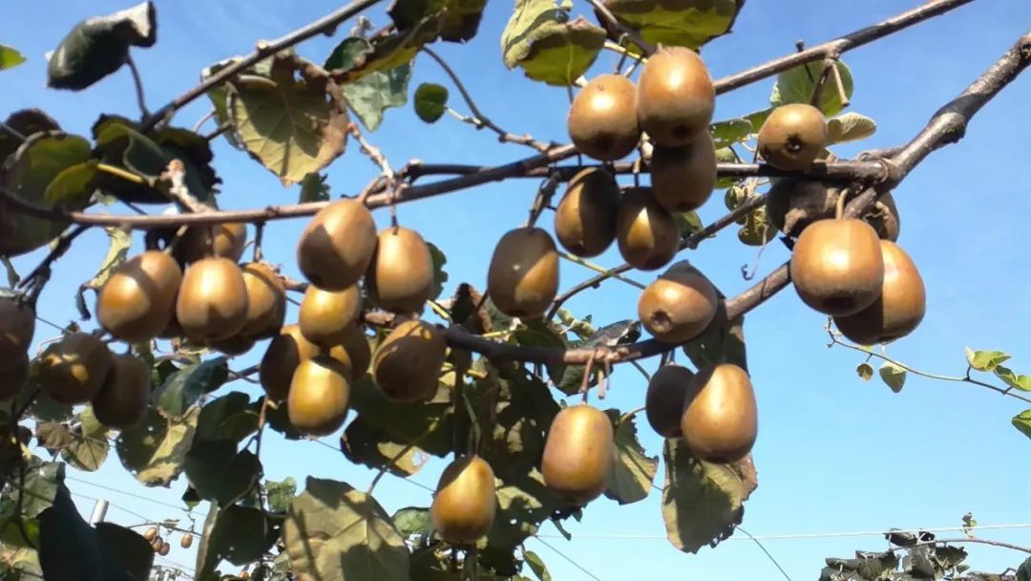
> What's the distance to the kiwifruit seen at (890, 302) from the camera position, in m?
0.893 meters
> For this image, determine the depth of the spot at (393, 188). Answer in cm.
91.0 centimeters
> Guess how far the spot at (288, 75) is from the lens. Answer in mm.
973 millimeters
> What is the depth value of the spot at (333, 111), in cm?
99.0 centimeters
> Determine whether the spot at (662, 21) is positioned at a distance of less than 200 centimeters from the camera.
Yes
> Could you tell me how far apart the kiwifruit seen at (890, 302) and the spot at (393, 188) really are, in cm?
31.5 centimeters
